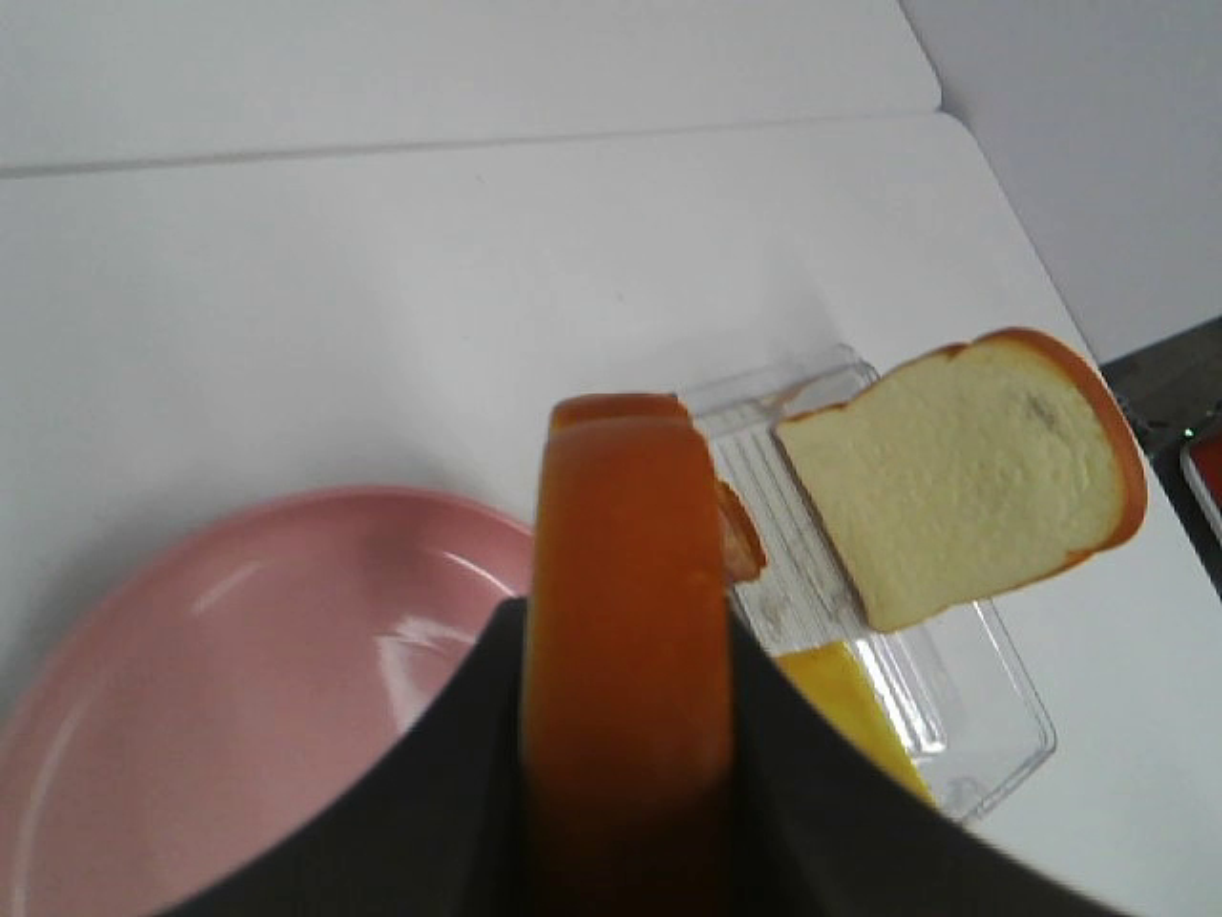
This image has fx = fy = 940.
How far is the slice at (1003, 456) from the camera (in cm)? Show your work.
Real size ≈ 13.1 cm
Opposite edges: (831, 538), (1114, 405)
Size in pixels = sqrt((1114 - 831)^2 + (538 - 405)^2) = 313 px
Depth = focal length * real size / size in pixels = 940 * 13.1 / 313 = 39.3 cm
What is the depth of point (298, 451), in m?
0.33
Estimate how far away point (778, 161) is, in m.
0.53
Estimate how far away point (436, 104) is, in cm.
41.8
